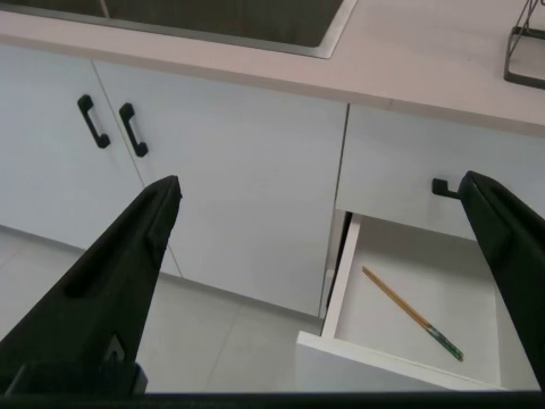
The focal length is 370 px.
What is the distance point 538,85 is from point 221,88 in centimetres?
40.9

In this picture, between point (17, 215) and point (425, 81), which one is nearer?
point (425, 81)

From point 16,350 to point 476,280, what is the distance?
797 millimetres

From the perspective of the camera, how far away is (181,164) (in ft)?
2.170

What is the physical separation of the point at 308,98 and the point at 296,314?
71.0 centimetres

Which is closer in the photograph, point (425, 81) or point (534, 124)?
point (534, 124)

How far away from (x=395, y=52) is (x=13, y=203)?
40.02 inches

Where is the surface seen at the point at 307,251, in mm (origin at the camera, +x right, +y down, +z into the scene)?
(69, 93, 725)

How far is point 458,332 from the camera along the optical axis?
0.650m

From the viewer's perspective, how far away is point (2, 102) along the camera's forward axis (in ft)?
2.329

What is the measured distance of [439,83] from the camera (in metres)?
0.447

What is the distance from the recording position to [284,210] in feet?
2.170

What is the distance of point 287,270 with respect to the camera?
31.42 inches

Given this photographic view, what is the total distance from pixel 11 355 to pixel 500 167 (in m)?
0.529

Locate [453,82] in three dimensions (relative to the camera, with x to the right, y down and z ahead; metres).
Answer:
(0.227, -0.154, 0.448)

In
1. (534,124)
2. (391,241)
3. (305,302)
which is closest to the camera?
(534,124)

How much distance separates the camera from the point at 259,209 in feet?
2.235

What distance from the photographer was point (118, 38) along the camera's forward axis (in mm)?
554

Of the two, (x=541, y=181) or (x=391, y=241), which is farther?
(x=391, y=241)

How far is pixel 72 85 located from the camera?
0.612 m

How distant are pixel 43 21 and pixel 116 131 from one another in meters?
0.194

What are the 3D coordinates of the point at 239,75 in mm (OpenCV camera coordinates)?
(-43, -166, 478)

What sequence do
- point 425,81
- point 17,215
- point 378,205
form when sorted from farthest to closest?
point 17,215, point 378,205, point 425,81
